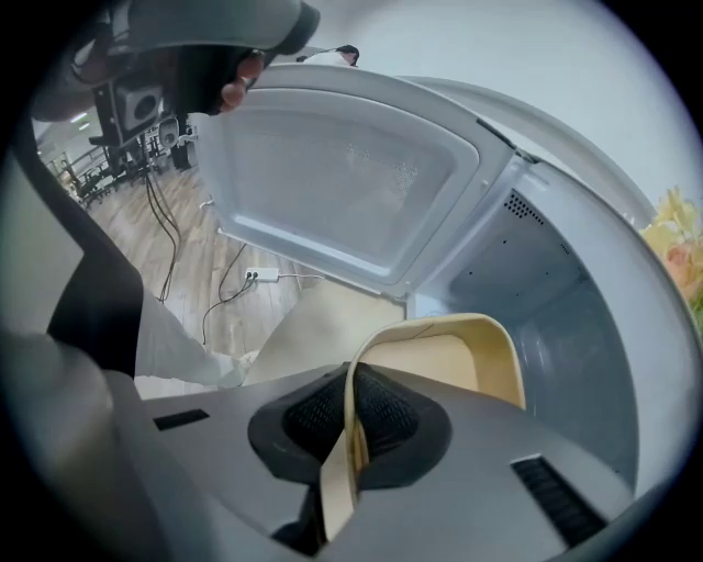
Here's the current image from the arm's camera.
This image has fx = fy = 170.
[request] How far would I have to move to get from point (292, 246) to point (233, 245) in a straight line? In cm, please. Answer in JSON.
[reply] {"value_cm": 123.8}
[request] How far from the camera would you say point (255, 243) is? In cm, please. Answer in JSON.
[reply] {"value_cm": 24.8}
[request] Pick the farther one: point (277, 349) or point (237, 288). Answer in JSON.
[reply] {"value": "point (237, 288)"}
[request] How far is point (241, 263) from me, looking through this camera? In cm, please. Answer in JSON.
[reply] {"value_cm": 104.1}
